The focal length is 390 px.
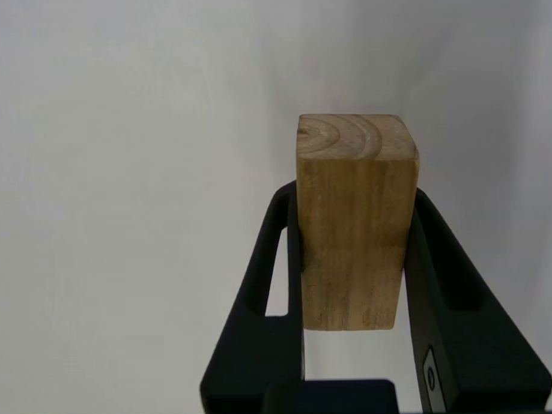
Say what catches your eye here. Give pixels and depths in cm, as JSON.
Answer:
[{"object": "arched block", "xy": [354, 217], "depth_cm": 10.3}]

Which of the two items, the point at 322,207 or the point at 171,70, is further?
the point at 171,70

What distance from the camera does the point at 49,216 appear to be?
19.7 centimetres

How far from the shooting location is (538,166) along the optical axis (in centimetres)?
13.8

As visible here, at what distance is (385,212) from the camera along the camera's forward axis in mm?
101

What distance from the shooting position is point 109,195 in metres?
0.184

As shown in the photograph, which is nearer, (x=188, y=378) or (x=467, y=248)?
(x=467, y=248)

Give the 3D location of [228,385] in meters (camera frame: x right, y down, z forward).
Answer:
(-0.008, 0.030, 0.067)

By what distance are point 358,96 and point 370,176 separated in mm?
56

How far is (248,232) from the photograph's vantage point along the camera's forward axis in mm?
178

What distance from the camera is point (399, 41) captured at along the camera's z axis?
0.427 ft

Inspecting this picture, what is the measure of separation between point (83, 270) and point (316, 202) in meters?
0.155

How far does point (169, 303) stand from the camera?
0.208 m

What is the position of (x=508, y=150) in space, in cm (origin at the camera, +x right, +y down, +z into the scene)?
(8.9, -2.2, 13.8)

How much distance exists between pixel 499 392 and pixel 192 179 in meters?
0.140

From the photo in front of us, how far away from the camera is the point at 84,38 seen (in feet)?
0.505

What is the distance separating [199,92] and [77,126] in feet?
0.185

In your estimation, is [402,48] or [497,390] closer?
[497,390]
